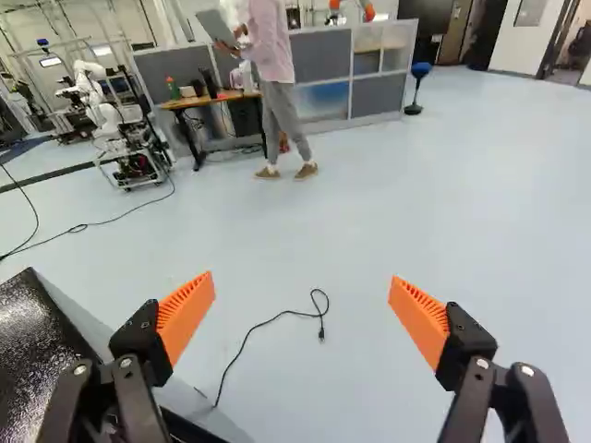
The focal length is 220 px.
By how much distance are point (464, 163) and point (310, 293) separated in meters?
2.11

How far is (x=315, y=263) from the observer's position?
56.08 inches

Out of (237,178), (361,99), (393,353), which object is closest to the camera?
(393,353)

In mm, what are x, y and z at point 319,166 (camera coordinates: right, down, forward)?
(184, -735, 2485)

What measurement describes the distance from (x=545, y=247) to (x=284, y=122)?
6.698ft

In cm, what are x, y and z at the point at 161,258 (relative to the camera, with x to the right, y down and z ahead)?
(-102.1, 19.4, 158.0)

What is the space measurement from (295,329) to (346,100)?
3160mm

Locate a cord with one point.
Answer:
[319,313]

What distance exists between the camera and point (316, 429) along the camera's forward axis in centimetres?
81.3

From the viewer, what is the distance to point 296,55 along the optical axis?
266.4cm

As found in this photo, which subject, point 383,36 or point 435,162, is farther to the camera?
point 383,36

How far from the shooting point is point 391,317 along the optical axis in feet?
3.65

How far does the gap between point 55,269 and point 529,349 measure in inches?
112.74

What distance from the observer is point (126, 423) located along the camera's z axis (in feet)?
0.26

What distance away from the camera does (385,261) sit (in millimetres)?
1378

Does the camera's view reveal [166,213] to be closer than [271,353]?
No

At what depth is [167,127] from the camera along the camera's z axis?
278.2 centimetres

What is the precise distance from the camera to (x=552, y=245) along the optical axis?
4.333ft
